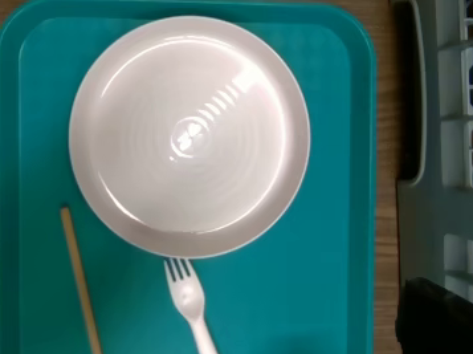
From the camera's view, to reach the fork at (x=183, y=280), which way must the thin wooden stick at (x=65, y=208) travel horizontally?
1: left
2: right
=> 2
To put the thin wooden stick at (x=65, y=208) at the fork at (x=183, y=280), which way in the frame must it move? Select up or down.
1: up
2: down
=> 2
